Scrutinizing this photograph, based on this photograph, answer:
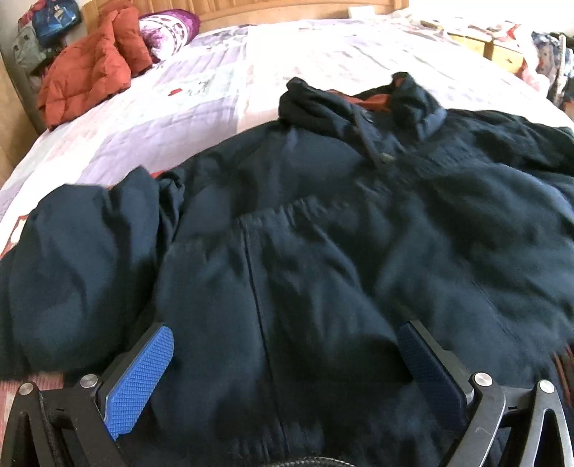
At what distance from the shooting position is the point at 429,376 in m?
0.06

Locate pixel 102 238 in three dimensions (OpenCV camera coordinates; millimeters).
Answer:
(-137, 3, 135)

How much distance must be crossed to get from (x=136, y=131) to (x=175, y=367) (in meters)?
0.43

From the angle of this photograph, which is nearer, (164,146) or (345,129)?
(345,129)

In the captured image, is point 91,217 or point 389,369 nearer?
point 389,369

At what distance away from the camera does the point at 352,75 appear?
358 mm

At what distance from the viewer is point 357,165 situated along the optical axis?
0.19m

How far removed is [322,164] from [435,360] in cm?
17.3

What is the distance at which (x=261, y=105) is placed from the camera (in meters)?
0.33

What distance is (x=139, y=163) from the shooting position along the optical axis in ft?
0.94

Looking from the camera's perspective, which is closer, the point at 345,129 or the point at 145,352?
the point at 145,352

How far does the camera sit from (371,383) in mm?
82

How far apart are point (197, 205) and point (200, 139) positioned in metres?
0.17

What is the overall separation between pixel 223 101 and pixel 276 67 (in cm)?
17.1

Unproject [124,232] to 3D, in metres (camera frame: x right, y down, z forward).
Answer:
(-0.118, -0.001, 0.142)

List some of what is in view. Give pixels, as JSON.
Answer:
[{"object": "dark jacket", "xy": [323, 234]}]

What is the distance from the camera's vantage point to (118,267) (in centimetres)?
13.6

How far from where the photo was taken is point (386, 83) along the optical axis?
1.077 ft
